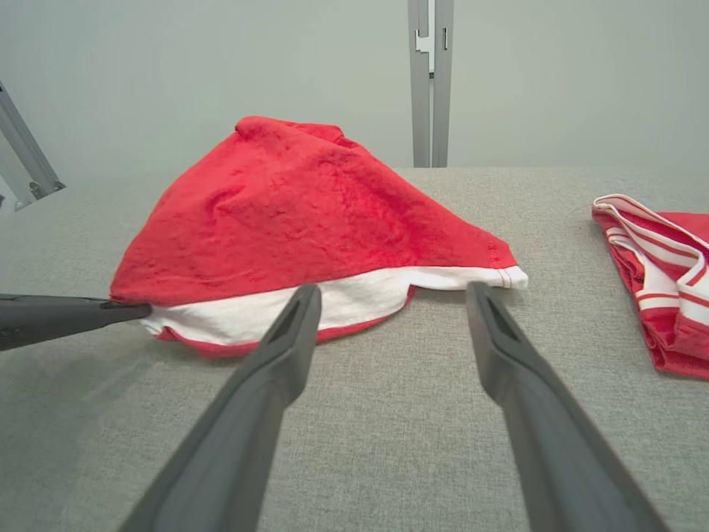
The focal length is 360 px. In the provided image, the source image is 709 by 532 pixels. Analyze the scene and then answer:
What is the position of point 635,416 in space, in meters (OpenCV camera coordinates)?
(0.161, 0.087, 0.195)

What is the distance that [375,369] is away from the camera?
0.24m

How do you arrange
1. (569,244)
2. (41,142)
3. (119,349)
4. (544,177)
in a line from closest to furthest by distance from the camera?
(119,349) → (569,244) → (544,177) → (41,142)

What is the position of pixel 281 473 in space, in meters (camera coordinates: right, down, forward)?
(-0.041, 0.117, 0.207)

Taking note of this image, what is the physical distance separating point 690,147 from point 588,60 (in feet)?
0.90

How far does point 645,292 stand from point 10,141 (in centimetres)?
127.1

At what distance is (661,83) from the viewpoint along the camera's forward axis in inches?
23.56

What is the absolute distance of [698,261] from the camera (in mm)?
207

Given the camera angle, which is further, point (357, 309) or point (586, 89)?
point (586, 89)

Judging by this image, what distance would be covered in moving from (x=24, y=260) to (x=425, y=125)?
676 mm

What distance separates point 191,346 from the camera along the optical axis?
253mm

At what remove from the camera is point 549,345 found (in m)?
0.23

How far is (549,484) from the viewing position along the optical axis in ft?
0.19

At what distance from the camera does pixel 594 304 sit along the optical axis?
10.06 inches

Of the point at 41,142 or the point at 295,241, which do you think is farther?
the point at 41,142

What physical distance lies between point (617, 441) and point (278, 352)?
0.21 meters

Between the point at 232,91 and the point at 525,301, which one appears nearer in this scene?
the point at 525,301

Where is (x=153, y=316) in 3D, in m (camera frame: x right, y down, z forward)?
(-0.136, 0.034, 0.255)

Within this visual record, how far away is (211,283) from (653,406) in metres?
0.28

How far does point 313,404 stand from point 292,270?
3.56 inches

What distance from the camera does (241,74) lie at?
763 millimetres

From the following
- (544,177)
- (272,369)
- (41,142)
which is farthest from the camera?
(41,142)

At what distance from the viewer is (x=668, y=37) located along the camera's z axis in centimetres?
55.7
